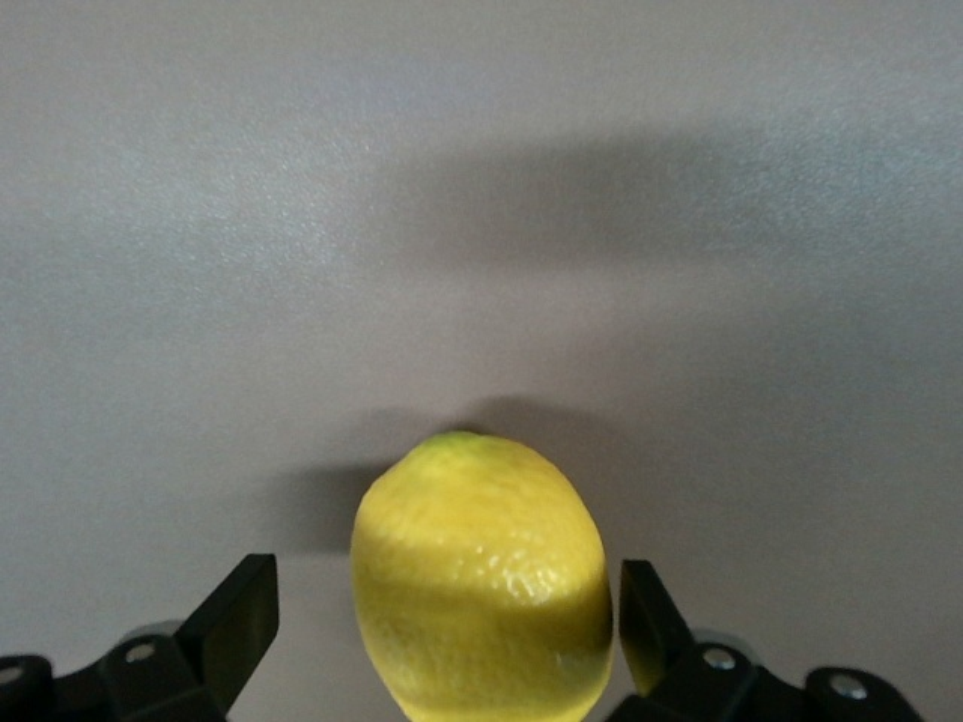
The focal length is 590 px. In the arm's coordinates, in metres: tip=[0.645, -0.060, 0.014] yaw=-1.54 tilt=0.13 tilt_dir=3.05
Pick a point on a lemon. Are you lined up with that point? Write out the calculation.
Lemon: at (482, 578)
Where the gripper would land: (449, 587)
Offset right in the picture: about 0.011 m
Offset up in the picture: about 0.025 m
Picture right, in the arm's axes = (cos(yaw), sin(yaw)) = (cos(-1.54), sin(-1.54)) = (0.031, -1.000)
Picture up, in the arm's axes = (-sin(yaw), cos(yaw)) = (1.000, 0.031)
Move = offset right * picture right + offset up * picture up = 0.011 * (0.031, -1.000) + 0.025 * (1.000, 0.031) = (0.025, -0.010) m
Target = tip + move = (0.645, -0.060) + (0.025, -0.010) = (0.670, -0.070) m
Distance to move = sqrt(0.025^2 + (-0.010)^2) = 0.027 m
Lined up (within 0.02 m)? 0.027 >= 0.02, so no
